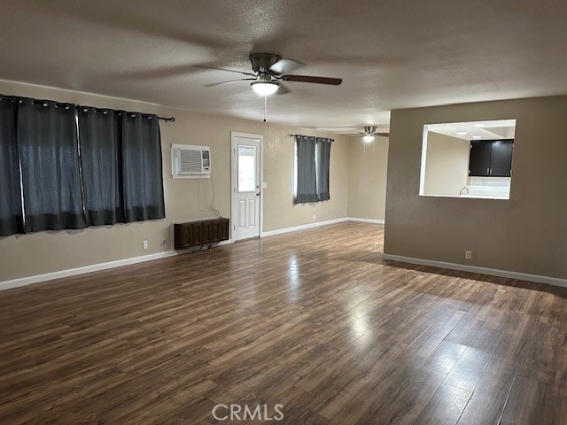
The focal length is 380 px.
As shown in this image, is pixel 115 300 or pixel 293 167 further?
pixel 293 167

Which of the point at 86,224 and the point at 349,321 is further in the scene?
the point at 86,224

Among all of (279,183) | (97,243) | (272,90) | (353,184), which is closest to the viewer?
(272,90)

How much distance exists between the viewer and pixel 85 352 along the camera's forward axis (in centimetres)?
297

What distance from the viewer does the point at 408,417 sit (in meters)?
2.22

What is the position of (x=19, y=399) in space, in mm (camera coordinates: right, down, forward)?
(-1641, 1167, 2346)

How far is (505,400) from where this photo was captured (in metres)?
2.41

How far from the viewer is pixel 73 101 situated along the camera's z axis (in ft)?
16.3

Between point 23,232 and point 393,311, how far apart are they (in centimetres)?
440

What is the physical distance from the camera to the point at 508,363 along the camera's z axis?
9.45ft

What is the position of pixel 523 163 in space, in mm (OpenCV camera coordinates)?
(3193, -655, 5020)

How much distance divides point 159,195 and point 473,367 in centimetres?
492

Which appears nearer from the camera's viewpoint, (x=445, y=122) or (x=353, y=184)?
(x=445, y=122)

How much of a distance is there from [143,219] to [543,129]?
18.8 feet

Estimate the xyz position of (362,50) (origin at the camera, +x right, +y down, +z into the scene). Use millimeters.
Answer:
(647, -1327, 3074)

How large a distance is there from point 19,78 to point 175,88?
1697 millimetres

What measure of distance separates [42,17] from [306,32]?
1.78 meters

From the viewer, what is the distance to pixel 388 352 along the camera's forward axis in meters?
3.02

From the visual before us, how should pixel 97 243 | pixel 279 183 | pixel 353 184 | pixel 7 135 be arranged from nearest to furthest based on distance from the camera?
pixel 7 135 → pixel 97 243 → pixel 279 183 → pixel 353 184

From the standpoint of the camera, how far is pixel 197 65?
11.8ft

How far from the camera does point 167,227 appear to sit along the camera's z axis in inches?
247

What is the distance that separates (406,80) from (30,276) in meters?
5.04

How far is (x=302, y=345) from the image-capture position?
10.3 ft
